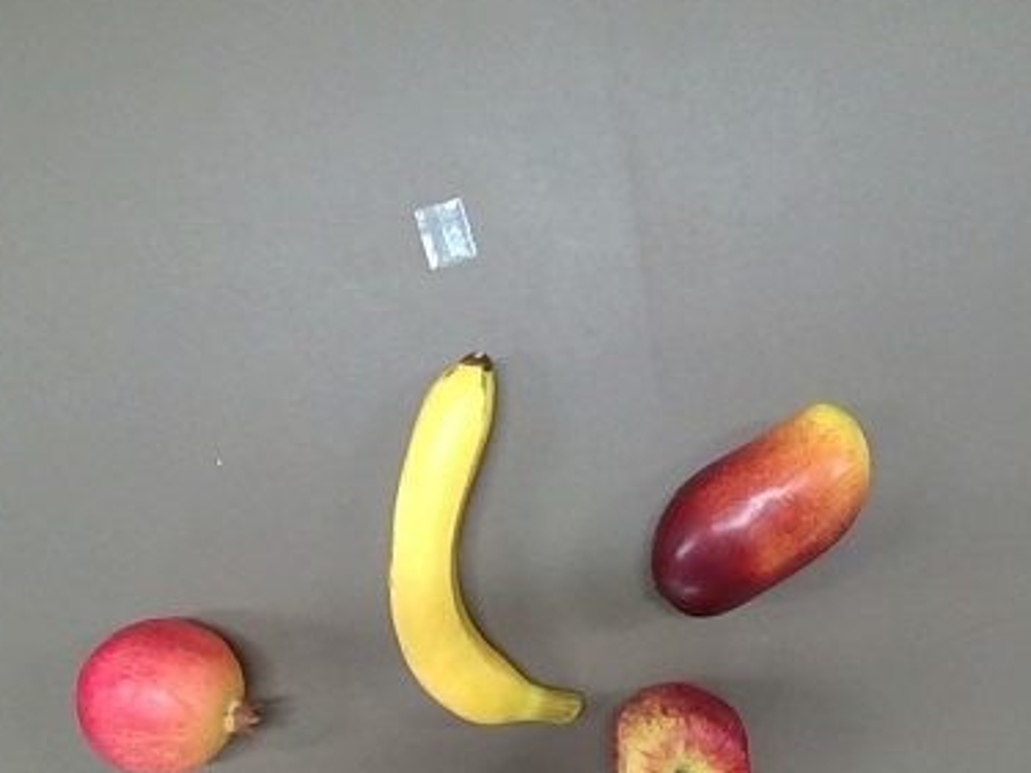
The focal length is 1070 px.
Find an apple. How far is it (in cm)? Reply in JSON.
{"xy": [683, 760], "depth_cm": 50.0}
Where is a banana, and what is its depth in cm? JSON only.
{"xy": [452, 554], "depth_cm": 52.3}
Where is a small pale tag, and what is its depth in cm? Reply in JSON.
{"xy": [446, 232], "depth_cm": 51.9}
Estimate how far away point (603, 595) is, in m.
0.549
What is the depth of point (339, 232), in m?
0.521
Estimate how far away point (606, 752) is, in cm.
56.4
